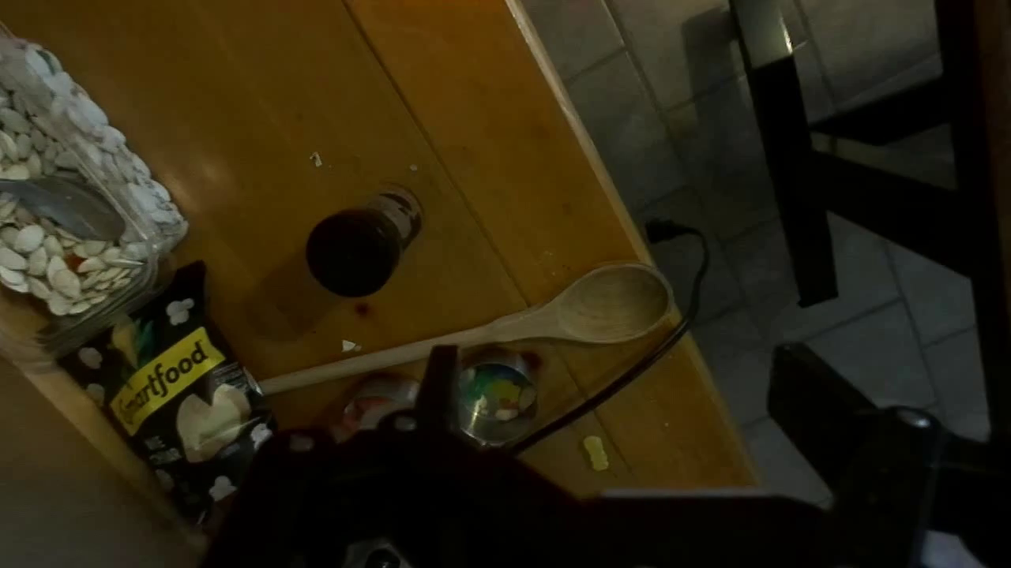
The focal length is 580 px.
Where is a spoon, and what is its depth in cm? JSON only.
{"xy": [61, 199], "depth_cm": 34.2}
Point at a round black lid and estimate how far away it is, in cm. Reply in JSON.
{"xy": [352, 247], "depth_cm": 27.9}
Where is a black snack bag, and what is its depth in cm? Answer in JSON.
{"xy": [167, 381], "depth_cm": 38.2}
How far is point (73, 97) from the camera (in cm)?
34.5
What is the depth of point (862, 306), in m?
1.32
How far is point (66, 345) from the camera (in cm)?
37.9
